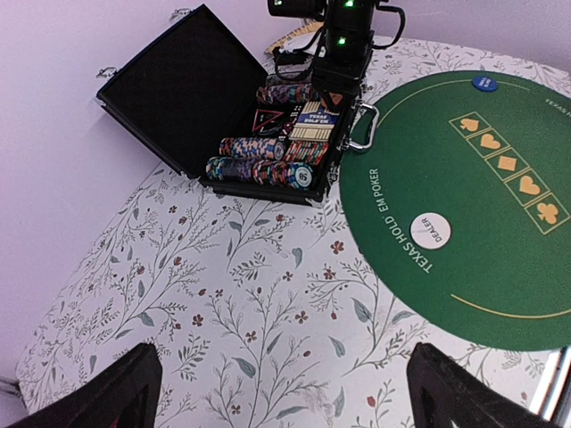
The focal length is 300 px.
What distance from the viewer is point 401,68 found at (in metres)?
0.528

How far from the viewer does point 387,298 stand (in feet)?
0.987

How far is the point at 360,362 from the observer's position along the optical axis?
0.892 ft

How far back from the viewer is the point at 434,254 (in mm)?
307

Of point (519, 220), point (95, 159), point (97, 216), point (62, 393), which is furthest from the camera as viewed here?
point (97, 216)

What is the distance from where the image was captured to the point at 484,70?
0.450 metres

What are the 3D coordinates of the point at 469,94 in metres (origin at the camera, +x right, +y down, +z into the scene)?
(0.319, -0.199, 0.427)

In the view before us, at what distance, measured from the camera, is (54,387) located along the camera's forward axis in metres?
0.357

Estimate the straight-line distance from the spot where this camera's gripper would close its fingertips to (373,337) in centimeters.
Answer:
22.4

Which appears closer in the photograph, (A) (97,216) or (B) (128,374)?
(B) (128,374)

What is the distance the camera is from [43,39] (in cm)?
32.9

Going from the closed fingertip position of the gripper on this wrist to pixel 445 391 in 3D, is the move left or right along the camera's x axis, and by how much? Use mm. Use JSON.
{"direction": "right", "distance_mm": 45}

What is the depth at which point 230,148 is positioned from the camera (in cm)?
47.1

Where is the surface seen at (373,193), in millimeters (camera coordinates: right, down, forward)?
(116, -21, 380)

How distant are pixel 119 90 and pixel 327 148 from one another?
317 mm

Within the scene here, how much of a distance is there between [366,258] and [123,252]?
402mm

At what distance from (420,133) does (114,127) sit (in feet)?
1.736

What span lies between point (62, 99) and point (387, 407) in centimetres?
62.5

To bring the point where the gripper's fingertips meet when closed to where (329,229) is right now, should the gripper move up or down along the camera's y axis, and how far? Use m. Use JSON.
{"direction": "up", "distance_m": 0.028}

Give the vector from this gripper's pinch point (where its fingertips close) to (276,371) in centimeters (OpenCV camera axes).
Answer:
(-0.8, 12.0, 20.0)

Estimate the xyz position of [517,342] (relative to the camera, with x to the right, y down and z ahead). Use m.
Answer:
(0.233, 0.132, 0.219)

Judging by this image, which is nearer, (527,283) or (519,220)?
(527,283)

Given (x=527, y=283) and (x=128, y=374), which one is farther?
(x=527, y=283)

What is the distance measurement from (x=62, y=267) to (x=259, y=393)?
463mm

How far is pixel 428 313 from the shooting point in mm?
275

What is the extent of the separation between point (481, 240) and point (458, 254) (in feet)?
0.113

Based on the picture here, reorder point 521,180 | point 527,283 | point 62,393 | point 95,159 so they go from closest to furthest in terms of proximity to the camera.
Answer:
point 527,283, point 521,180, point 62,393, point 95,159
